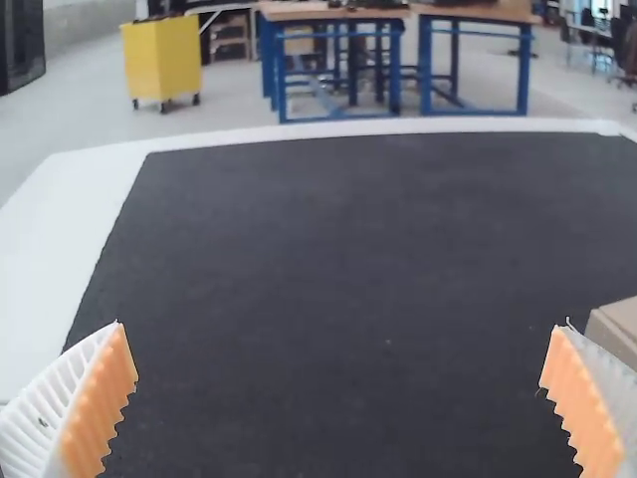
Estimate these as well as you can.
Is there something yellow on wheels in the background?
Yes, there is.
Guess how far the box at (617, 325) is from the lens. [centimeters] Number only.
29.8
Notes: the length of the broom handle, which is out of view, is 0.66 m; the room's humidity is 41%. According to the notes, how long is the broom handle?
0.66 m
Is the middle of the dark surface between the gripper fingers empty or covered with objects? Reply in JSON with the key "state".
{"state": "empty"}
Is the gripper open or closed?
It is open.
